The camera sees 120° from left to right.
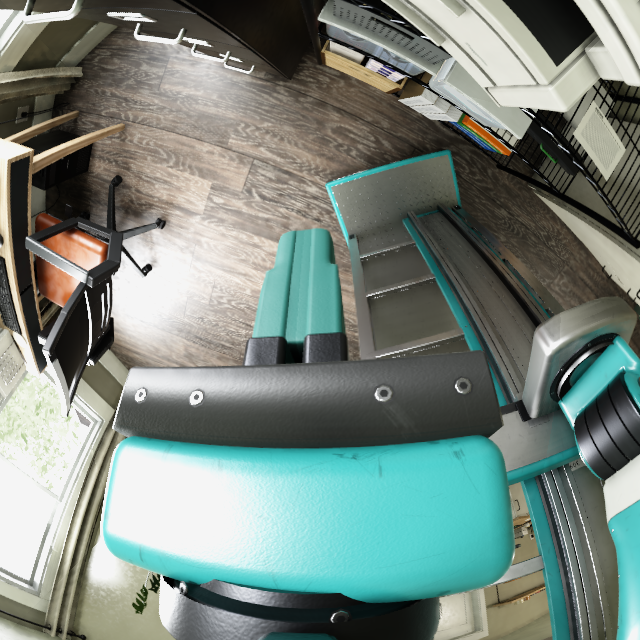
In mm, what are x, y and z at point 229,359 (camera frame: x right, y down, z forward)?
(-624, 272, 2038)

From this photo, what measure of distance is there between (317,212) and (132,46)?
1.30m

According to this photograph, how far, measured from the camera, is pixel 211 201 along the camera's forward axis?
53.88 inches

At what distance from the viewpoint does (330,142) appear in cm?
119.1

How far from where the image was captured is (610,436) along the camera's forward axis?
0.21 meters

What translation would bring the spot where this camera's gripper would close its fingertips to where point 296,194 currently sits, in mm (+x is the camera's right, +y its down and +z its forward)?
(-106, -563, 1219)

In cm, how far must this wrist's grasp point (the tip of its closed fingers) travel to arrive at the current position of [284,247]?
2.3

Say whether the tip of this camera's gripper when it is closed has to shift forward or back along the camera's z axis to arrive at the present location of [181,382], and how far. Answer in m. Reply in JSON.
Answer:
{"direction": "back", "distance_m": 0.059}

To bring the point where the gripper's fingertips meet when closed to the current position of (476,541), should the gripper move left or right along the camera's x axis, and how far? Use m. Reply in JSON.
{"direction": "right", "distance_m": 0.032}

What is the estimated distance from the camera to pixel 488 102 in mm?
493

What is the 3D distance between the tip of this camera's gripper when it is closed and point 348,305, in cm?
160.9

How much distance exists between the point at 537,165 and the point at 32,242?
2222 millimetres

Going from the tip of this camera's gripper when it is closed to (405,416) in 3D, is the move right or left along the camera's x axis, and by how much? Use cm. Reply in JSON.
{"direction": "right", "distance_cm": 2.1}

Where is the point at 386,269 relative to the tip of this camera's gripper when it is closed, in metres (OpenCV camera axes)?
(0.258, -0.169, 1.012)

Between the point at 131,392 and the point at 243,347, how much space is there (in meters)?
1.95

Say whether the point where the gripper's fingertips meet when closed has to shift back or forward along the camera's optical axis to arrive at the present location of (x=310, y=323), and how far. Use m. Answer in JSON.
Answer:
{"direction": "back", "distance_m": 0.045}

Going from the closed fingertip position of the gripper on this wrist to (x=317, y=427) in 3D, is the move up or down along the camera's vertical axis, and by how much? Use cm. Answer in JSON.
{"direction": "down", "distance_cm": 4.6}

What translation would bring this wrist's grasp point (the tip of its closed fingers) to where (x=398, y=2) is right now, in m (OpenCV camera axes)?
(0.115, -0.429, 0.127)

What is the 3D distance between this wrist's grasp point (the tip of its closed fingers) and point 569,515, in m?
0.48

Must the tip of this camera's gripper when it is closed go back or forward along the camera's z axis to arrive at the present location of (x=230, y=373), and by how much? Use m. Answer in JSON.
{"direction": "back", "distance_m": 0.059}
